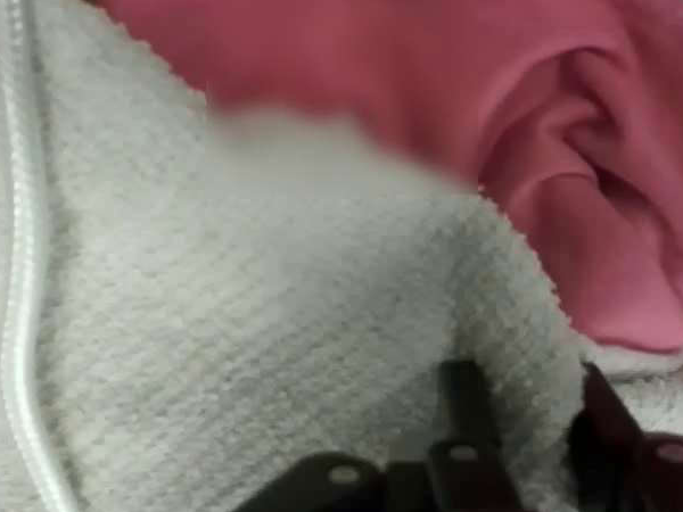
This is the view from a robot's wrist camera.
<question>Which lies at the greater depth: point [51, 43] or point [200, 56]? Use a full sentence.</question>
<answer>Of point [51, 43] and point [200, 56], the more distant from the viewpoint is point [200, 56].</answer>
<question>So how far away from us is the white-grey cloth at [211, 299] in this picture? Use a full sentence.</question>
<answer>The white-grey cloth at [211, 299] is at a depth of 161 mm.</answer>
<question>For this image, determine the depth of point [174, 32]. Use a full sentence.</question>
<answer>From the viewpoint of this photo, point [174, 32] is 172 mm away.</answer>
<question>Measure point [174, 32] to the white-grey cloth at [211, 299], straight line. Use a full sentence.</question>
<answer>Measured in 3D, the distance from point [174, 32] to the white-grey cloth at [211, 299] is 55 mm.</answer>
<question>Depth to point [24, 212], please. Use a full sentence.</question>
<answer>The camera sees point [24, 212] at a depth of 150 mm.</answer>
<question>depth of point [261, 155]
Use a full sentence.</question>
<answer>The image puts point [261, 155] at a depth of 153 mm.</answer>
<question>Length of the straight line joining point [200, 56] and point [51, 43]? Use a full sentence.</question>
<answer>distance from point [200, 56] to point [51, 43] is roughly 34 mm</answer>
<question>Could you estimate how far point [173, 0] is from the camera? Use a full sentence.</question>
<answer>The scene depth at point [173, 0] is 171 mm.</answer>
